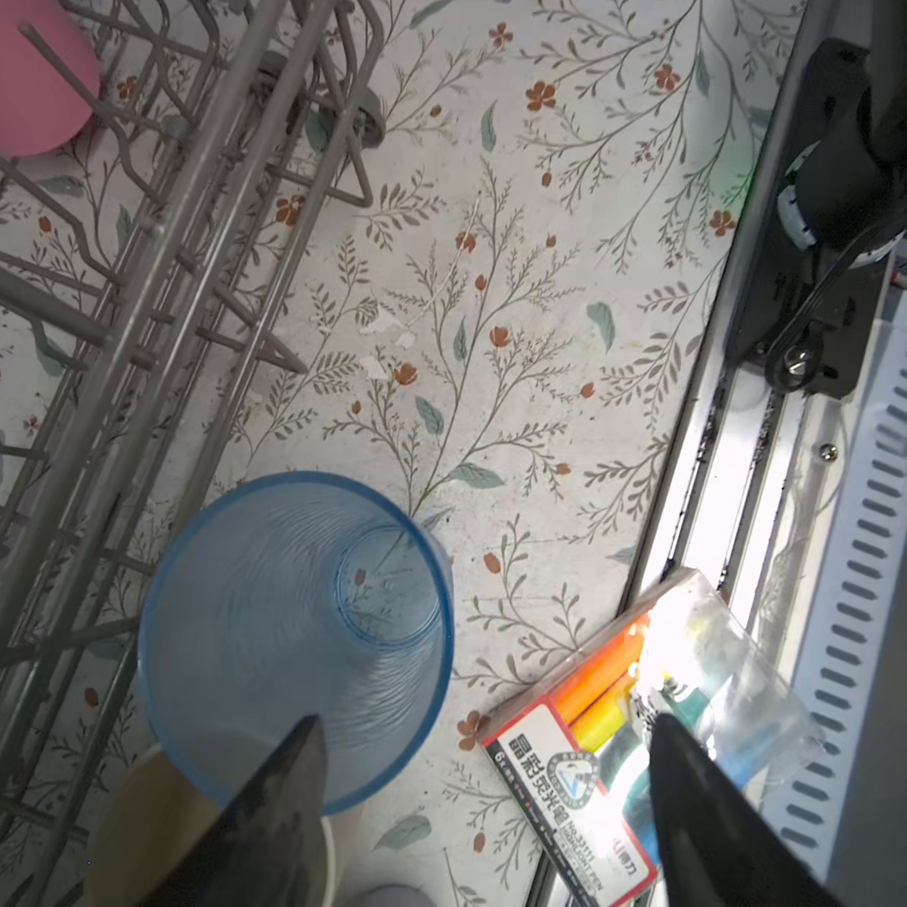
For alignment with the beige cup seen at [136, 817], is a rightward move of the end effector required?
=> No
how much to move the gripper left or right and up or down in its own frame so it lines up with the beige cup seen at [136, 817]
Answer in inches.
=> Left by 4.4 in / down by 3.2 in
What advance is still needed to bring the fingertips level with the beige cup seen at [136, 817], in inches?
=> 1.4 in
